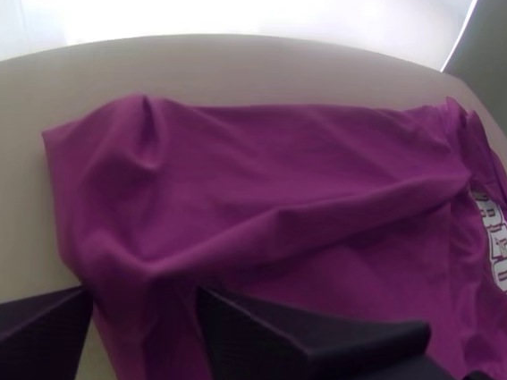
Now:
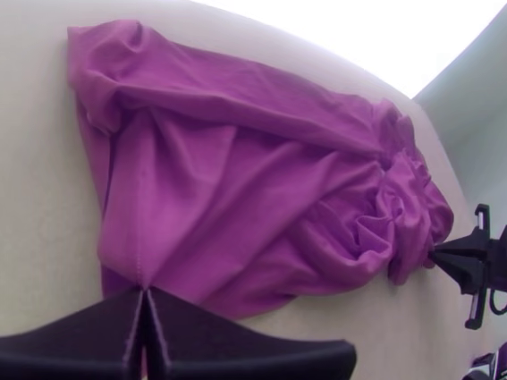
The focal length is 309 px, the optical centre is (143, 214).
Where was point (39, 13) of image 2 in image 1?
[7, 111]
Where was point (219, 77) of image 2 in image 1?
[279, 151]
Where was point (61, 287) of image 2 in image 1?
out of view
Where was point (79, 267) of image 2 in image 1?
out of view
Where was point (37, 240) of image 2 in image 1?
out of view
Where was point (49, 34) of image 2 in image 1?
[23, 144]
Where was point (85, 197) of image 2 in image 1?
out of view
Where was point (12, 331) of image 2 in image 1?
out of view
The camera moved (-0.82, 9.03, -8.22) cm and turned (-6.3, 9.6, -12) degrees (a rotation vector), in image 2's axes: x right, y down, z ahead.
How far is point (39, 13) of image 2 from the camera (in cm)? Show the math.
Same point in image 1: (7, 111)
Lens distortion: too large to triangulate
Depth by eye ≈ 27.2 cm
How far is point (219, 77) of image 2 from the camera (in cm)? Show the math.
Same point in image 1: (279, 151)
Lens distortion: too large to triangulate
Depth by eye ≈ 28.2 cm
